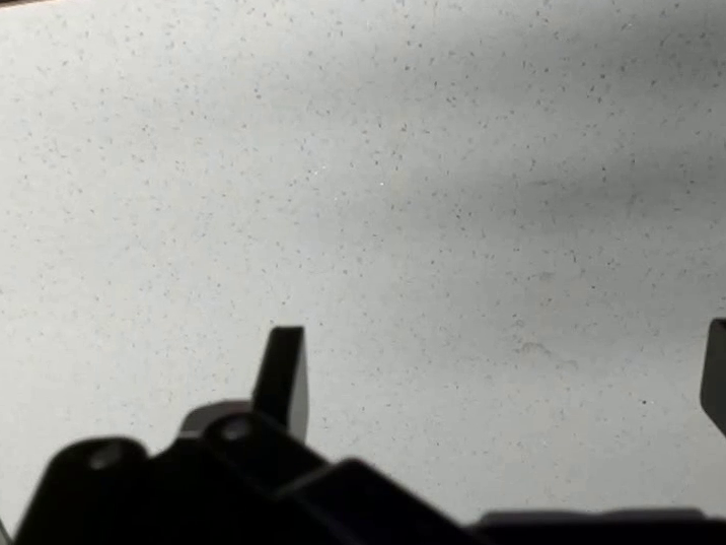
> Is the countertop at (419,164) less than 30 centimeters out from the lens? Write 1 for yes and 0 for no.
0
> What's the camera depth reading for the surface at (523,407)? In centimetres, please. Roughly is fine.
58 centimeters
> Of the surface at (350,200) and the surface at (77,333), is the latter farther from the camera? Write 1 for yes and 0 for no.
1
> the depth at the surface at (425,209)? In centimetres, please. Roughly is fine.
52 centimeters
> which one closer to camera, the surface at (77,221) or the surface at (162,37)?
The surface at (162,37)
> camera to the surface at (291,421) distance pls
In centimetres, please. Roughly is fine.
13 centimeters
